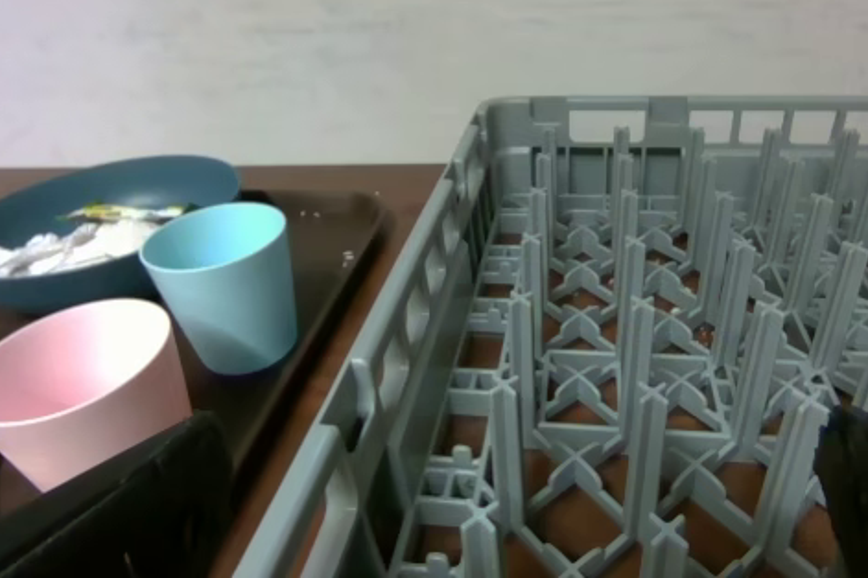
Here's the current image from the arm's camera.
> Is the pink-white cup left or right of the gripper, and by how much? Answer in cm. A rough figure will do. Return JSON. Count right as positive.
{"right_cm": -21}
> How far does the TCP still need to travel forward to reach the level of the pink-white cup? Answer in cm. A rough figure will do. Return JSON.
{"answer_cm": 14}
